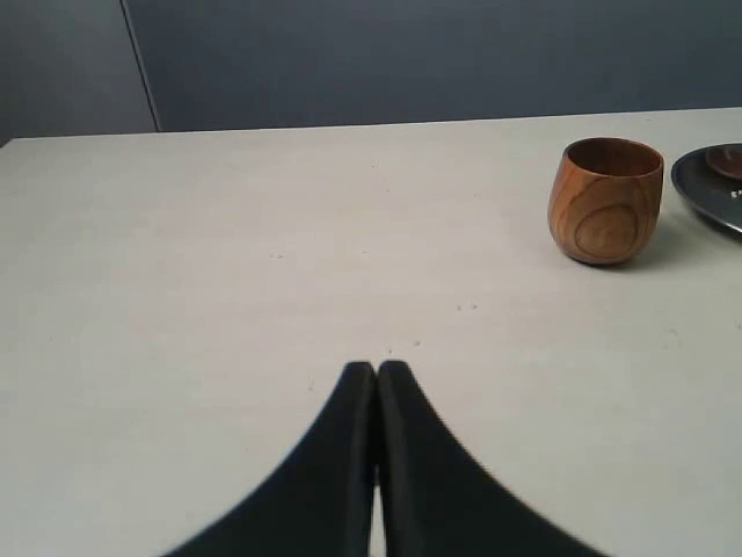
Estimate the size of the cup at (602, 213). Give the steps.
Actual span ≈ 9.6 cm
Edge pixels: (594, 265), (615, 139)
Span in pixels = √((615 − 594)² + (265 − 139)²) = 128 px
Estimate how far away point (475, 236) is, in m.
0.467
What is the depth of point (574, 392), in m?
0.329
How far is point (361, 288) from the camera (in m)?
0.416
